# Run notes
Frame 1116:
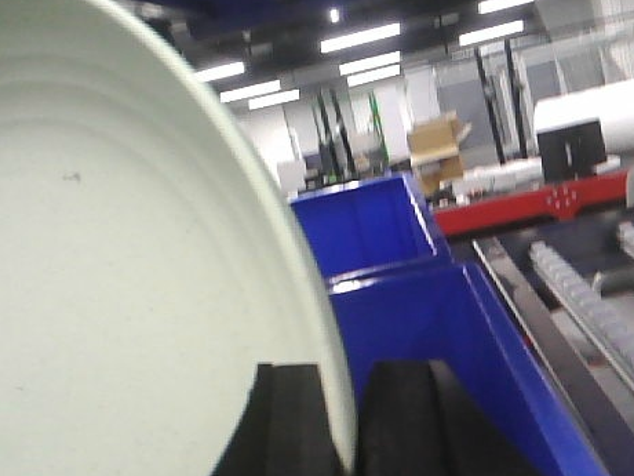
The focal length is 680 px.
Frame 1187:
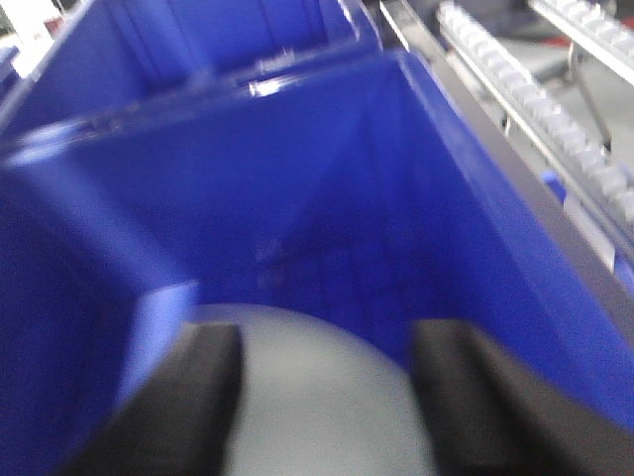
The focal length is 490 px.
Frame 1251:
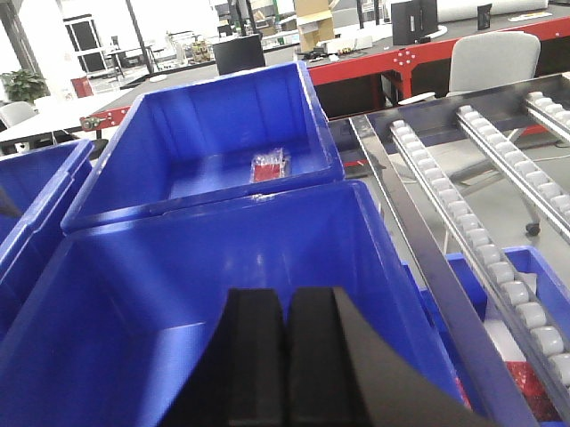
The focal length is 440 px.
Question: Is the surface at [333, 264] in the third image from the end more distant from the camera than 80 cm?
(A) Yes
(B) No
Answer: (A) Yes

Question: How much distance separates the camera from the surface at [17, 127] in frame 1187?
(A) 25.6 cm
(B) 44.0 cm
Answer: (B) 44.0 cm

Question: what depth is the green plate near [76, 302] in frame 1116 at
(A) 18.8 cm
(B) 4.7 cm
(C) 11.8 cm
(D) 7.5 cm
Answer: (A) 18.8 cm

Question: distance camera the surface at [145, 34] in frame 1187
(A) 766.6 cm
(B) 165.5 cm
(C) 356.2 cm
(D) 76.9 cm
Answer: (D) 76.9 cm

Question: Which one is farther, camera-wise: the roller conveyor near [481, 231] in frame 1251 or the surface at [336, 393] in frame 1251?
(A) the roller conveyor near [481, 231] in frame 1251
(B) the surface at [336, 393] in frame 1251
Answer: (A) the roller conveyor near [481, 231] in frame 1251

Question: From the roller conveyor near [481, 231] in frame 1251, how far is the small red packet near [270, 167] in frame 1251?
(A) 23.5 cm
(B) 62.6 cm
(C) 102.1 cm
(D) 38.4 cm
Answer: (D) 38.4 cm

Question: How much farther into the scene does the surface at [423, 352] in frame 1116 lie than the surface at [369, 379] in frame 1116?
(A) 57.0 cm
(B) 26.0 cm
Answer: (A) 57.0 cm

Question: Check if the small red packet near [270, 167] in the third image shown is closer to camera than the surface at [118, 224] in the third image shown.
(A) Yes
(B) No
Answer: (B) No

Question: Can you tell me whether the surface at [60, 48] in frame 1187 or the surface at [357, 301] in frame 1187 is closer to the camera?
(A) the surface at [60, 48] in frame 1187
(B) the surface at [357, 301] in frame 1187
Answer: (B) the surface at [357, 301] in frame 1187

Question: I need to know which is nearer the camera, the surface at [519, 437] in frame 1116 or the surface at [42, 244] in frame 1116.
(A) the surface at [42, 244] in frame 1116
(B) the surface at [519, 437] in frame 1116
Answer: (A) the surface at [42, 244] in frame 1116

